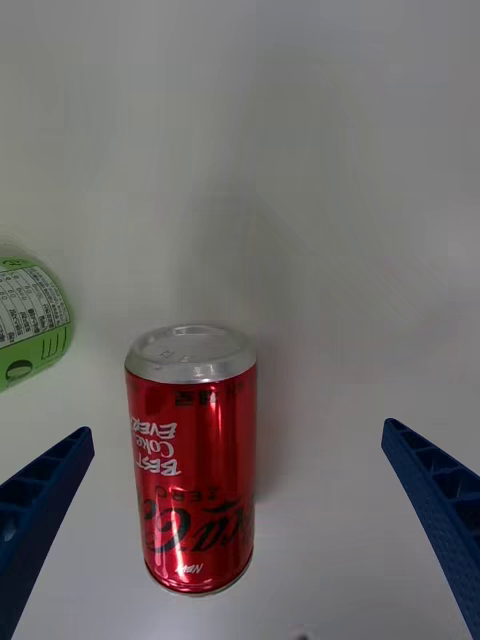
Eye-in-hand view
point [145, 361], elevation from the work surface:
4.3 centimetres
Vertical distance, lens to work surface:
16.0 centimetres
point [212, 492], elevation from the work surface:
4.8 centimetres
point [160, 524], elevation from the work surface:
5.4 centimetres
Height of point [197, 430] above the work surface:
4.9 centimetres
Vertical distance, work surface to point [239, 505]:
3.9 centimetres
